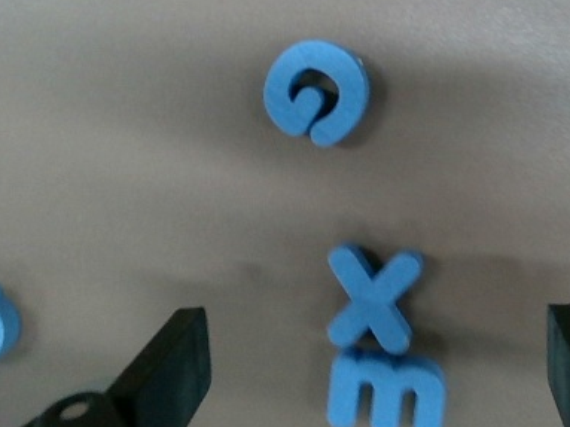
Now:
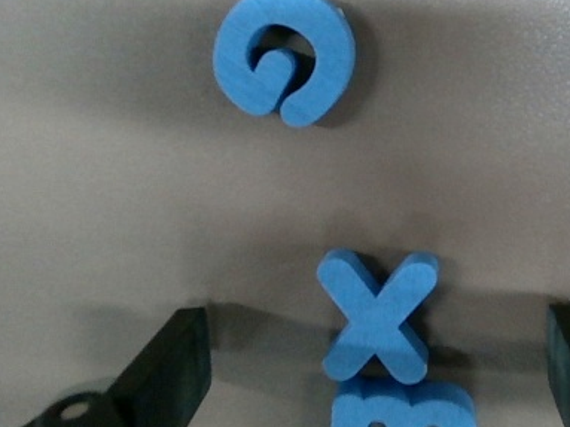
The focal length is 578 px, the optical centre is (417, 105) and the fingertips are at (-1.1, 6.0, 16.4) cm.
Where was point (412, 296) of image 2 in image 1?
[401, 283]
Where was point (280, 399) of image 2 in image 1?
[292, 356]
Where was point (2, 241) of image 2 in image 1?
[91, 221]
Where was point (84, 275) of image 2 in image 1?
[151, 250]
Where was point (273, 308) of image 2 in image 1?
[291, 283]
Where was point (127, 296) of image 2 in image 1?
[183, 268]
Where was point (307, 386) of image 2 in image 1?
[314, 347]
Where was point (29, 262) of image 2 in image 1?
[110, 238]
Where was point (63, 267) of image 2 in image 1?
[136, 242]
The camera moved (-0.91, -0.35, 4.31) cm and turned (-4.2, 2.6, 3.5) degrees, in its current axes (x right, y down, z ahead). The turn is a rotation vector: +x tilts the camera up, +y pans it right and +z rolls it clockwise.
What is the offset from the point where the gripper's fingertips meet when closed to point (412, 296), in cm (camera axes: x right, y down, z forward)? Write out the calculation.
In image 1: (401, 283)
Lens distortion: small
Without the rotation = (401, 283) rotated by (4.2, -2.6, -3.5) degrees = (385, 239)
Parallax in y = 239 - 296 = -57 px
Pixels from centre = 239 - 105 = 134 px
Depth = (focal length * move down - pixels from centre * move ahead) / parallax = (578 * (-0.35) - 134 * 4.31) / (-57) = (-202.3 - 577.54) / (-57) = -779.84 / (-57) = 13.7 cm
Right of the camera = (x - centre x) * depth / focal length = (412 - 417) * 13.7 / 578 = -0.1 cm
Down from the camera = (y - centre y) * depth / focal length = (296 - 105) * 13.7 / 578 = 4.5 cm
Offset = (right, down, depth) - fingertips = (-0.1, 4.5, 13.7) - (-1.1, 6.0, 16.4) = (1.0, -1.5, -2.7) cm
Would the fingertips close on that exact spot? maybe
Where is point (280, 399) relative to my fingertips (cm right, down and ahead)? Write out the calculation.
In image 1: (292, 356)
Lens distortion: small
Without the rotation = (292, 356) rotated by (4.2, -2.6, -3.5) degrees = (282, 317)
Parallax in y = 317 - 399 = -82 px
Pixels from centre = 317 - 105 = 212 px
Depth = (focal length * move down - pixels from centre * move ahead) / parallax = (578 * (-0.35) - 212 * 4.31) / (-82) = (-202.3 - 913.72) / (-82) = -1116.02 / (-82) = 13.6 cm
Right of the camera = (x - centre x) * depth / focal length = (280 - 417) * 13.6 / 578 = -3.2 cm
Down from the camera = (y - centre y) * depth / focal length = (399 - 105) * 13.6 / 578 = 6.9 cm
Offset = (right, down, depth) - fingertips = (-3.2, 6.9, 13.6) - (-1.1, 6.0, 16.4) = (-2.1, 0.9, -2.8) cm
Would the fingertips close on that exact spot? maybe
